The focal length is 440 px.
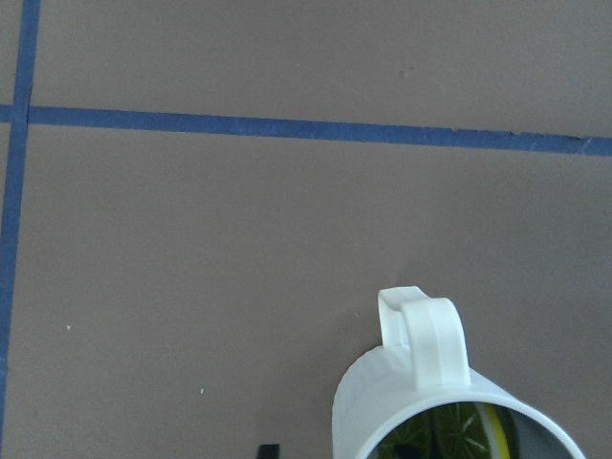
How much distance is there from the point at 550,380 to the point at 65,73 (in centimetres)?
30.6

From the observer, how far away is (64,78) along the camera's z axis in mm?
242

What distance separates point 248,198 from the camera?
23.7 centimetres

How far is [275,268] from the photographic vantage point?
0.235m

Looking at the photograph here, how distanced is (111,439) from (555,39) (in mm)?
318

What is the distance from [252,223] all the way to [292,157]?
0.135 ft

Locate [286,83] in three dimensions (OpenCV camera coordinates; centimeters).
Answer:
(-1.1, -8.0, 24.0)

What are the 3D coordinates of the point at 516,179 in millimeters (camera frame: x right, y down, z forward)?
(111, -28, 236)

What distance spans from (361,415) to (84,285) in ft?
0.530

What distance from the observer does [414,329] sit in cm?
15.2

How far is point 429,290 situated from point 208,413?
0.435 feet

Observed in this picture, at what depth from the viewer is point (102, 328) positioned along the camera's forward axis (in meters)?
0.235

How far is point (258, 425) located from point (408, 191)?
0.146m

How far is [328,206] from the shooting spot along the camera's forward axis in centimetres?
23.6

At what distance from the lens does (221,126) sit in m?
0.239

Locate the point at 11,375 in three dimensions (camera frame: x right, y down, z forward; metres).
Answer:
(-0.156, 0.076, 0.235)

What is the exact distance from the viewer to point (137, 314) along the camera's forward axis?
0.235 m

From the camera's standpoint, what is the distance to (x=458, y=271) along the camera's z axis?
0.234 metres
